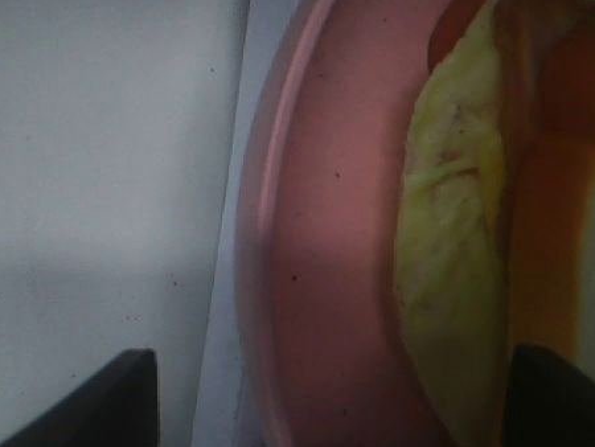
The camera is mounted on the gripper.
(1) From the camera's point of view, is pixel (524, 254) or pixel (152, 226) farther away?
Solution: pixel (152, 226)
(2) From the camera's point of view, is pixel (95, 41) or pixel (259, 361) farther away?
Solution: pixel (95, 41)
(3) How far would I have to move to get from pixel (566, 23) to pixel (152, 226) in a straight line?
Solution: around 5.1 in
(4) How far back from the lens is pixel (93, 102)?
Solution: around 7.5 in
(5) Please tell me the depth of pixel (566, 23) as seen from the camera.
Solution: around 6.7 in
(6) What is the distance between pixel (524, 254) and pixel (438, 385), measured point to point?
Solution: around 1.6 in
